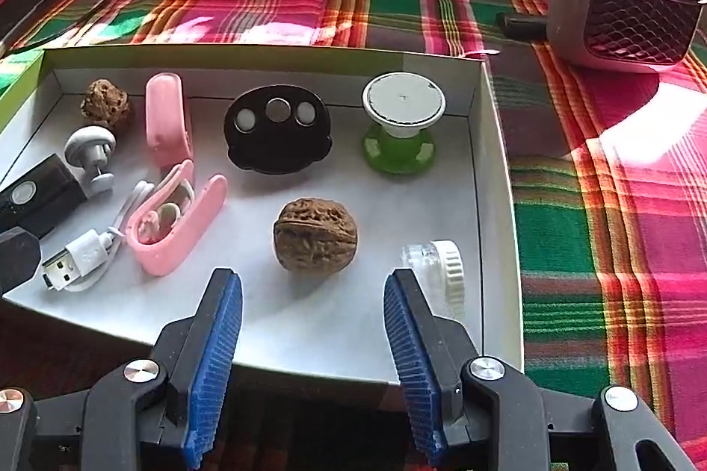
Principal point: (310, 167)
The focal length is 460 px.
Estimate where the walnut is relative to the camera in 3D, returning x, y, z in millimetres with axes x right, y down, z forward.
[2, 27, 155]
